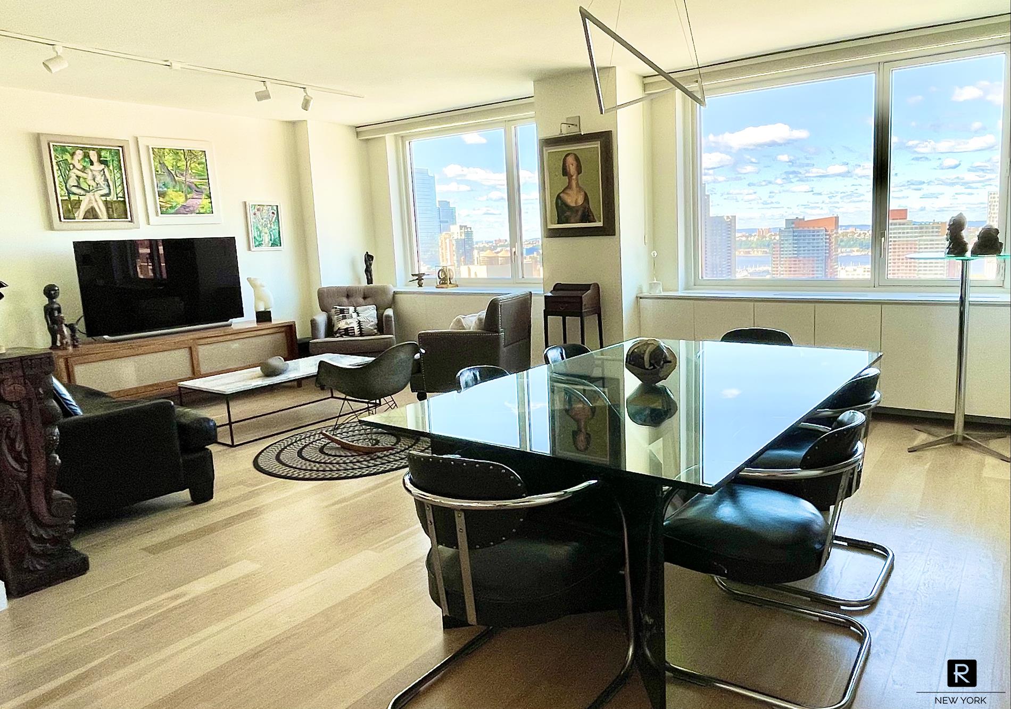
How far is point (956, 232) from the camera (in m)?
4.023
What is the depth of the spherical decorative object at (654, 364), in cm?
274.0
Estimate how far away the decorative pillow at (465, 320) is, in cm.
569.1
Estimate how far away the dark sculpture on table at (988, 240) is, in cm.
395.3
